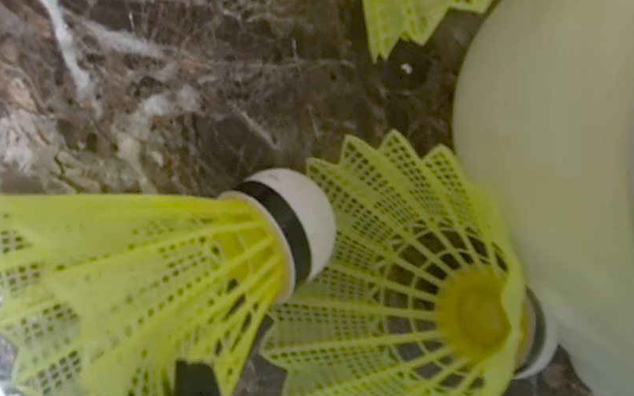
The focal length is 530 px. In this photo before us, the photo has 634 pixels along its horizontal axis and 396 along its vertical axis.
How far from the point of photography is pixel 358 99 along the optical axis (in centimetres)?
15.6

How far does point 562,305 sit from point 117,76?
12.5 cm

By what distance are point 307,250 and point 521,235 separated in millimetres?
56

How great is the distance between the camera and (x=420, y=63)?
16.2 centimetres

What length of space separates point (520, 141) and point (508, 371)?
49 millimetres

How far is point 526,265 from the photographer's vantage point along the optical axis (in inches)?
6.39

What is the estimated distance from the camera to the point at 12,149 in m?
0.114

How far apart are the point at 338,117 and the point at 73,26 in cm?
7.6

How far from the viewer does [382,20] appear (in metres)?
0.124

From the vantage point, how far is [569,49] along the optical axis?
0.403 ft

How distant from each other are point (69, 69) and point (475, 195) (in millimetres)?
108

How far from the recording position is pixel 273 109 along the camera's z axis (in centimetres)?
14.4

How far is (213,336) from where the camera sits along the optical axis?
106 mm

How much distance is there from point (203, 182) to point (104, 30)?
45mm

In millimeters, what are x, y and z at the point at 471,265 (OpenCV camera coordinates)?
(35, 13, 150)

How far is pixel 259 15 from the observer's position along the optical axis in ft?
0.446

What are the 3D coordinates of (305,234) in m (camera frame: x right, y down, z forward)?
(-0.004, 0.007, 0.128)

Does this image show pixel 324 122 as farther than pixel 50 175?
Yes

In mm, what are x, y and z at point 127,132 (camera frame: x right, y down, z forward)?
(-47, -15, 127)
